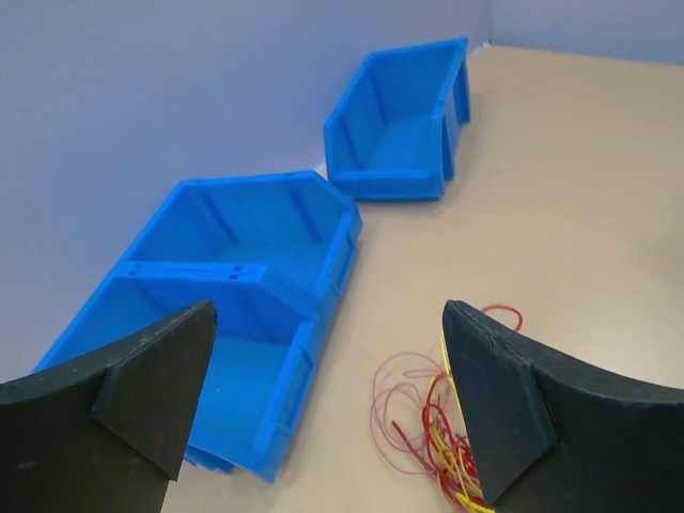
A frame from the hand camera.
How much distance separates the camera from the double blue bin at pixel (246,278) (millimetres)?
Looking through the camera, the double blue bin at pixel (246,278) is about 385 millimetres away.
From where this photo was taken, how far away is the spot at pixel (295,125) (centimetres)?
The spot at pixel (295,125) appears at a camera distance of 62.9 centimetres.
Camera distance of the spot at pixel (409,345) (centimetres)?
The depth of the spot at pixel (409,345) is 41.5 centimetres.
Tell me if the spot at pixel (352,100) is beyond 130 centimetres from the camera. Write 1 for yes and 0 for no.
0
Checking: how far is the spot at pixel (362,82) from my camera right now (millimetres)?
From the viewpoint of this photo, the spot at pixel (362,82) is 609 millimetres away.
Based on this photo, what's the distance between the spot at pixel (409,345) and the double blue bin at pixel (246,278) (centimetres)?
Between the spot at pixel (409,345) and the double blue bin at pixel (246,278), the distance is 17.2 centimetres.
